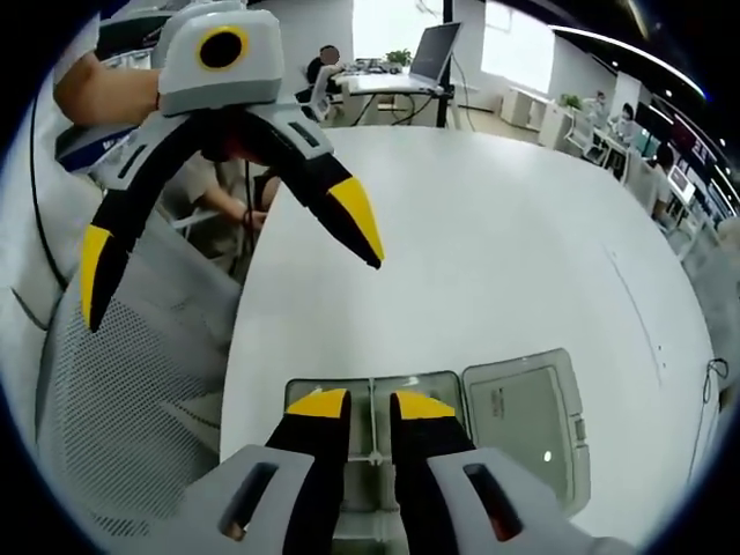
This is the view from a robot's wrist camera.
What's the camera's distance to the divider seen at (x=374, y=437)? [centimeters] 15.8
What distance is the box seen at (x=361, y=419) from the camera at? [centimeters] 16.8
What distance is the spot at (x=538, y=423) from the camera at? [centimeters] 13.5
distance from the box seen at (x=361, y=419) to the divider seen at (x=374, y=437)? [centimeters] 1.8
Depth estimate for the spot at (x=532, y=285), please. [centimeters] 24.4
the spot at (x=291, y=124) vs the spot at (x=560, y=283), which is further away spot at (x=560, y=283)
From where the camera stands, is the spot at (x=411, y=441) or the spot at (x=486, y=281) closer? spot at (x=411, y=441)
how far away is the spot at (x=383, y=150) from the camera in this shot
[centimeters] 44.9
